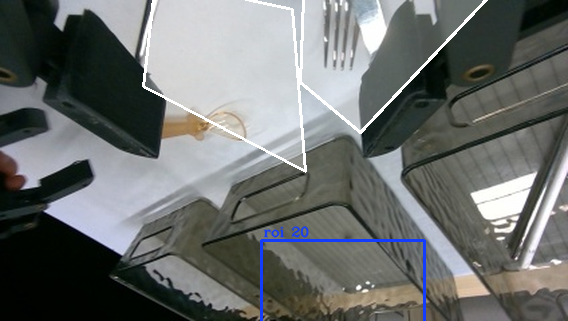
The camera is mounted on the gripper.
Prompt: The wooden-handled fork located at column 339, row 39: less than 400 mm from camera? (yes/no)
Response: Yes.

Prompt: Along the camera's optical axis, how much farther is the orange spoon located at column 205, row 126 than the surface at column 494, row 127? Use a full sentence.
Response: The camera's distance to the orange spoon located at column 205, row 126 is greater than its distance to the surface at column 494, row 127 by 125 mm.

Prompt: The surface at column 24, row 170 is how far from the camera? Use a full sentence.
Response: Relative to the camera, the surface at column 24, row 170 sits at a depth of 386 mm.

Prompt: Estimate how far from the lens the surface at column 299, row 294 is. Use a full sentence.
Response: As far as I can tell, the surface at column 299, row 294 is 349 mm from the camera.

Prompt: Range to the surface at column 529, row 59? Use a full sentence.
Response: Seen from the camera, the surface at column 529, row 59 lies at a depth of 153 mm.

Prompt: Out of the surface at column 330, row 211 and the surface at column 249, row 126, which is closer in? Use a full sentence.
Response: Between the surface at column 330, row 211 and the surface at column 249, row 126, the one more in the foreground is the surface at column 249, row 126.

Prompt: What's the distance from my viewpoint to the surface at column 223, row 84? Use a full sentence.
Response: The z-distance from the camera to the surface at column 223, row 84 is 236 mm.

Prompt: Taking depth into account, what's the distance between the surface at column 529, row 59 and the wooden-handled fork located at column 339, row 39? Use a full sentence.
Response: The real-world distance between the surface at column 529, row 59 and the wooden-handled fork located at column 339, row 39 is approximately 105 mm.

